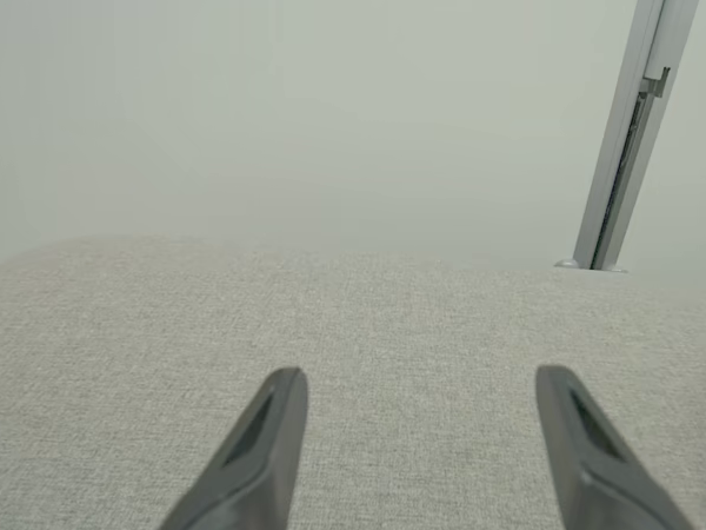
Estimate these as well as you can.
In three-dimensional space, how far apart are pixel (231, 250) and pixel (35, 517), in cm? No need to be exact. 28 cm
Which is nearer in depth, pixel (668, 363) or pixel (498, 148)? pixel (668, 363)
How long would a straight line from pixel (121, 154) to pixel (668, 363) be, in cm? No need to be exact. 74 cm
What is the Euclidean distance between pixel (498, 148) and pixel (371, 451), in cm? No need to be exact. 59 cm
